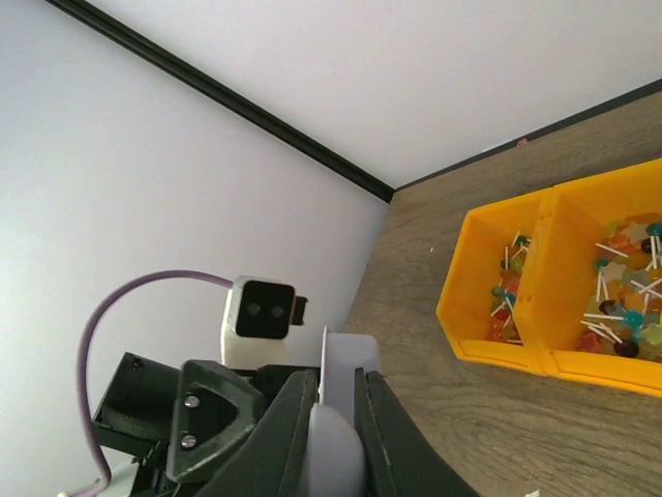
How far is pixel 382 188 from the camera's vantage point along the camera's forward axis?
0.976 meters

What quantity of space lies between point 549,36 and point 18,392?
93.3cm

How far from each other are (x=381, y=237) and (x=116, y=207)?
1.744 feet

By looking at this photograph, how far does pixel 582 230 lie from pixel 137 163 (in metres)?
0.743

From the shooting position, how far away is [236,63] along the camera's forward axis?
0.756 m

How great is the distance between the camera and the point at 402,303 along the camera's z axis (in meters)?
0.694

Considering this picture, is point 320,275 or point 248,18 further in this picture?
point 320,275

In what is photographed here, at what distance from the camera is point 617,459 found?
12.70 inches

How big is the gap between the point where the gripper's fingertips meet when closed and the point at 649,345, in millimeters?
347

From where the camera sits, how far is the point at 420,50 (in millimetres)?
566

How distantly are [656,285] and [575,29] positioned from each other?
0.303m

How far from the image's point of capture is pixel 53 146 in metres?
0.715

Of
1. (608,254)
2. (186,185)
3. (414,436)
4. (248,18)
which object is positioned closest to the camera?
(414,436)

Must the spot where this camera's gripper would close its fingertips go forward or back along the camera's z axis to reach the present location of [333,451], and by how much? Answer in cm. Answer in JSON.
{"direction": "back", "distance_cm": 3.1}

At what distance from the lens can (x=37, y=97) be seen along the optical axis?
27.98 inches

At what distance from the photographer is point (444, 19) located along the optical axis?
50.6 cm

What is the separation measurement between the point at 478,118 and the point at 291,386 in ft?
2.162

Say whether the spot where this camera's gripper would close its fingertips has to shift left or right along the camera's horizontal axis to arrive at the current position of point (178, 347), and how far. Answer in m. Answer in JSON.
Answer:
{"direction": "left", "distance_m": 0.289}

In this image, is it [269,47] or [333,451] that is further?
[269,47]

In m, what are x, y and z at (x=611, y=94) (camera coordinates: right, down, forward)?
(0.362, -0.197, 0.511)

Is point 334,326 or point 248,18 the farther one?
point 334,326

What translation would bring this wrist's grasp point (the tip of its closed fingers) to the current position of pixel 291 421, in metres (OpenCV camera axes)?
(-0.008, -0.005, -0.027)

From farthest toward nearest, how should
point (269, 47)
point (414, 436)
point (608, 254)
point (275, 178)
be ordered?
point (275, 178)
point (269, 47)
point (608, 254)
point (414, 436)

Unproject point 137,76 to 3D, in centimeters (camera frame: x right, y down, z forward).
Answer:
(-37.8, -33.9, 78.8)

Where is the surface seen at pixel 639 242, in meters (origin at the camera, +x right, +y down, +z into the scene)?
(0.289, -0.005, 0.371)

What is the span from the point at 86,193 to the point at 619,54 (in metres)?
0.833

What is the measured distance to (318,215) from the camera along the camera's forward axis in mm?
924
